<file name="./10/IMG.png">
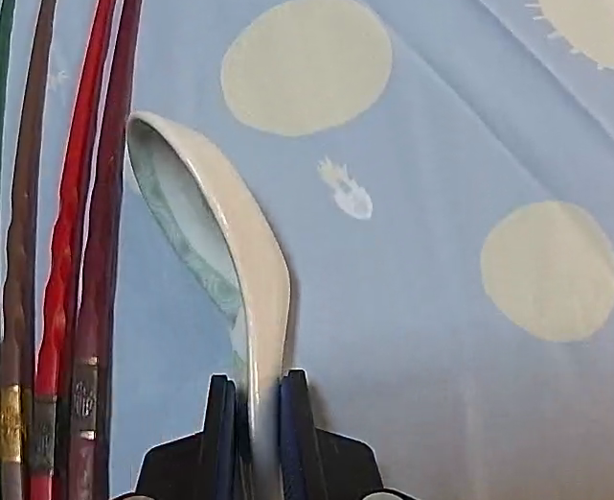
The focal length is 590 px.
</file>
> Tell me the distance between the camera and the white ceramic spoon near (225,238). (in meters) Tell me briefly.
I'd estimate 0.14 meters.
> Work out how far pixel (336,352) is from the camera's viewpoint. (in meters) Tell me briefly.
It's roughly 0.13 meters from the lens.
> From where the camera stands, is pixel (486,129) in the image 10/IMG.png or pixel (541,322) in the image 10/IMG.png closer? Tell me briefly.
Pixel (541,322) in the image 10/IMG.png is in front.
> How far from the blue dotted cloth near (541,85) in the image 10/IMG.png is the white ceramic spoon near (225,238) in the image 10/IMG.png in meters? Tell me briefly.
Somewhere around 0.10 meters.
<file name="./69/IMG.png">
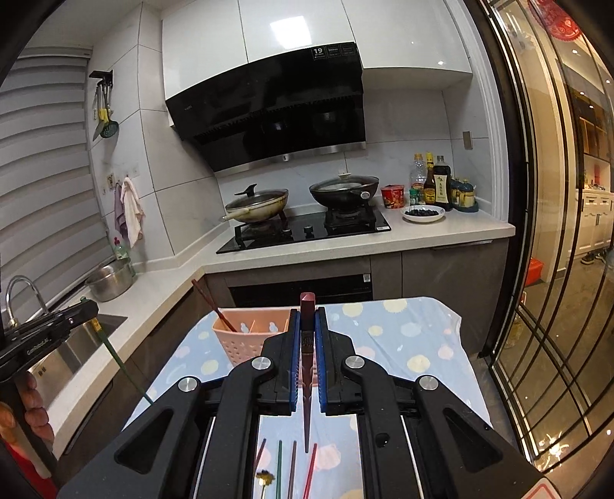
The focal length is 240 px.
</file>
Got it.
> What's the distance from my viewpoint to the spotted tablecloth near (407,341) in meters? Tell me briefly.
It's roughly 0.45 meters from the lens.
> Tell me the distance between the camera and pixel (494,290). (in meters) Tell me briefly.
It's about 0.83 meters away.
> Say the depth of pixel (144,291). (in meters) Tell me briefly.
About 0.79 meters from the camera.
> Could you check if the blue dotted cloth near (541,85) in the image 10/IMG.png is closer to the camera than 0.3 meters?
Yep
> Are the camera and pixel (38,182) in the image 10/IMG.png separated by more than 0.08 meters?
Yep
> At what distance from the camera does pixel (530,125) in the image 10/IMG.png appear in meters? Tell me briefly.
The depth is 0.15 meters.
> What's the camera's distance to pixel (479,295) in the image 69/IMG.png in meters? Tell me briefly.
Around 0.85 meters.
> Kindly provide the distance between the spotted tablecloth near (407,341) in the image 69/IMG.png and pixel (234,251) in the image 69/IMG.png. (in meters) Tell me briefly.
Estimated: 0.79 meters.
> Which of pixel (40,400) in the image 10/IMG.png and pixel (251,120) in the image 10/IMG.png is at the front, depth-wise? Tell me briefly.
Closer: pixel (40,400) in the image 10/IMG.png
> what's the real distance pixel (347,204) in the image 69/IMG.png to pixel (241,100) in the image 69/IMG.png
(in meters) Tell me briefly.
Looks like 0.67 meters.
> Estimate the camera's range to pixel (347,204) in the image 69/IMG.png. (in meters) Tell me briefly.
Roughly 1.00 meters.
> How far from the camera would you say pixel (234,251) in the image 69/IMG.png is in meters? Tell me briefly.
Roughly 1.00 meters from the viewpoint.
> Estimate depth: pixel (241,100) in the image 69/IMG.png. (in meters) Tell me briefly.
0.84 meters or so.
